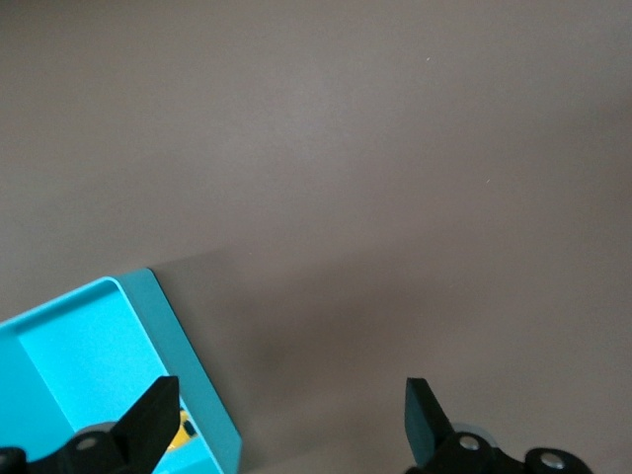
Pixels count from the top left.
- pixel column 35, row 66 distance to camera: 49 centimetres.
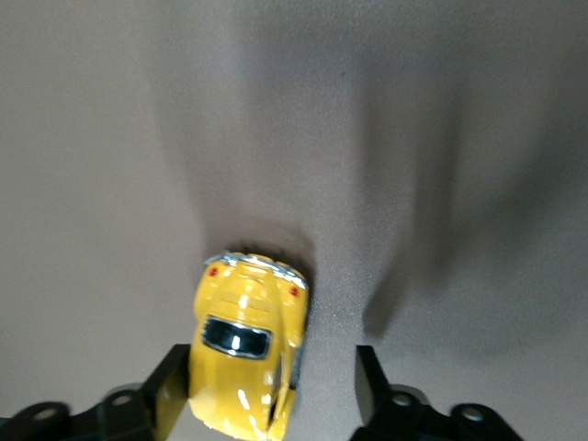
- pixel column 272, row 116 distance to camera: 12 centimetres.
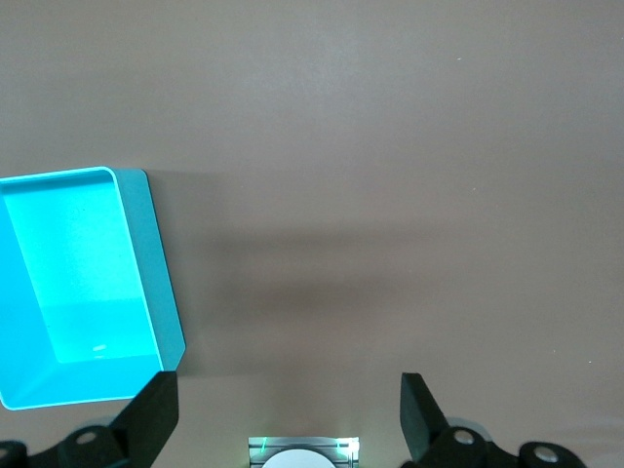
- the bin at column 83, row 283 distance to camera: 60 centimetres.
